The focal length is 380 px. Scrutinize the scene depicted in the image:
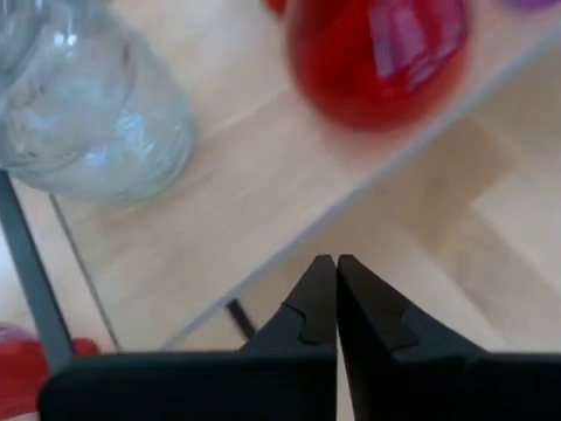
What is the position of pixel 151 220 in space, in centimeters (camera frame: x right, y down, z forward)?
(-6.2, 0.5, 18.3)

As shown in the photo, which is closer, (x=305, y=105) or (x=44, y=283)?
(x=44, y=283)

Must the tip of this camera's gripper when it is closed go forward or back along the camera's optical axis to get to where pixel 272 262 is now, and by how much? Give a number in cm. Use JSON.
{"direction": "forward", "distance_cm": 5.2}

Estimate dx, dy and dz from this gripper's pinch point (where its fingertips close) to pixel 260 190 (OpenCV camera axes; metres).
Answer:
(-0.024, -0.027, 0.061)

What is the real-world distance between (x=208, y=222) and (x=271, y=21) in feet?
0.36

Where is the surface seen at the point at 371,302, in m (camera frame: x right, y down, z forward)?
(0.018, 0.018, 0.073)

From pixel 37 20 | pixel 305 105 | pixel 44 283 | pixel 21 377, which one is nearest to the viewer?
pixel 37 20

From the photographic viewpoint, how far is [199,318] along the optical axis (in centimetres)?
16.3

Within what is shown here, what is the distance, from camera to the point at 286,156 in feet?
0.56

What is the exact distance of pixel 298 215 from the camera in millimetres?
160

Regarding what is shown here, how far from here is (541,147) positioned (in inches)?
10.61

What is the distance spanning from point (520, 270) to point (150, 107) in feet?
0.83

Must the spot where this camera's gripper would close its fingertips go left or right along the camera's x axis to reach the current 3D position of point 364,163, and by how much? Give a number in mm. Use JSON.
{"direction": "right", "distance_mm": 20}

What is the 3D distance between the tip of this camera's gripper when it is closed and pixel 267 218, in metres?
0.06

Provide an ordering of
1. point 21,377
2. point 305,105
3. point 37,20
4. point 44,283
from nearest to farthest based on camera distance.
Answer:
point 37,20
point 44,283
point 305,105
point 21,377

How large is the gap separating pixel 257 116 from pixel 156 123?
4.8cm

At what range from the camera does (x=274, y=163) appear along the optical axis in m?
0.17

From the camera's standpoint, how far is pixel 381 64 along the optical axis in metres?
0.12

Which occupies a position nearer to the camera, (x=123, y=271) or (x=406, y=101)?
(x=406, y=101)

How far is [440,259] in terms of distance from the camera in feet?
0.89

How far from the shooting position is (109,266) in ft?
0.60

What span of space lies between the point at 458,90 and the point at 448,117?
11 millimetres

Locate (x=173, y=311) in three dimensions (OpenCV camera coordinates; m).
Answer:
(-0.046, 0.044, 0.167)

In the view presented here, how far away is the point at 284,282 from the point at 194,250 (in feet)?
0.49

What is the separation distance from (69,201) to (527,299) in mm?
288

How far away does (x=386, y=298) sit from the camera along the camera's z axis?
2.95 inches

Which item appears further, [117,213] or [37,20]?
[117,213]
